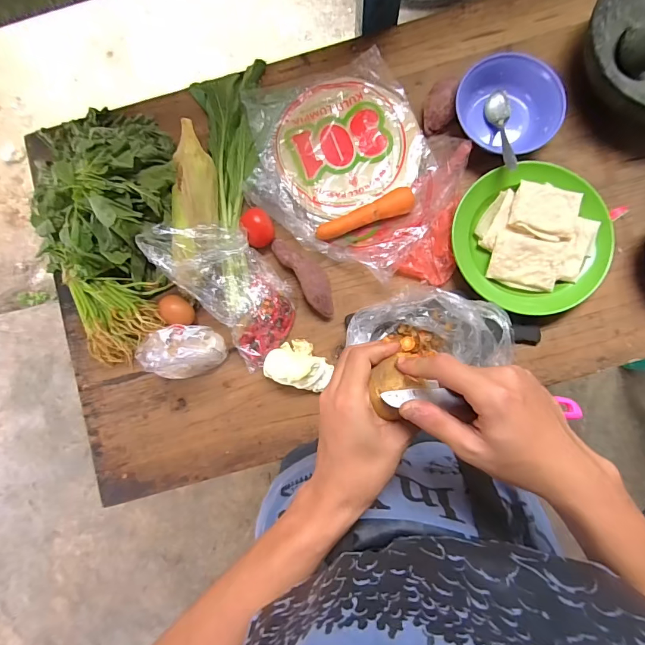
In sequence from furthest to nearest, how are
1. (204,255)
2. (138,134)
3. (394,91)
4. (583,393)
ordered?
(583,393) → (394,91) → (138,134) → (204,255)

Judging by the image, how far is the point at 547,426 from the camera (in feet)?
0.892

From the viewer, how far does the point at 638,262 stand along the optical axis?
597mm

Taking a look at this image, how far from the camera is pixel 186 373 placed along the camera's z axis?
55.9 cm

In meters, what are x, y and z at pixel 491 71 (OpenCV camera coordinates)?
(0.260, -0.385, 0.611)

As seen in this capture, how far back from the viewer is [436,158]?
0.618 meters

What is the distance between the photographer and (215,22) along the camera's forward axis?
1.904 metres

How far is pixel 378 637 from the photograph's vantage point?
192 millimetres

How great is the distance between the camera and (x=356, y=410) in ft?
0.982

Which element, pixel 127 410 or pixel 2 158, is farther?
pixel 2 158

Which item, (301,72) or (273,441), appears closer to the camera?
(273,441)

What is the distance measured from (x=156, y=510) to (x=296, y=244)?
4.286ft

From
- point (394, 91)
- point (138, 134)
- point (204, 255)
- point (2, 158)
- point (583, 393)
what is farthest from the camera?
point (2, 158)

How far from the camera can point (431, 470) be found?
16.83 inches

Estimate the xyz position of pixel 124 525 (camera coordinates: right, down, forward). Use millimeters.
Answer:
(-727, 745, 1462)

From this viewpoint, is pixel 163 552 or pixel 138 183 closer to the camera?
pixel 138 183

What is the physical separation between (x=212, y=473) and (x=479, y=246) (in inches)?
20.59

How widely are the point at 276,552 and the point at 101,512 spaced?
58.25 inches

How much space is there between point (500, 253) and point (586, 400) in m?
1.158

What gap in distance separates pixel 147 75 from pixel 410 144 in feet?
5.431

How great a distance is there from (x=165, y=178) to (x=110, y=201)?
0.281 ft

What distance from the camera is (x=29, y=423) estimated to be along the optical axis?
1.491 meters

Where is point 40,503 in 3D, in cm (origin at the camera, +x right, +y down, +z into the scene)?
(-107.7, 69.0, 152.0)
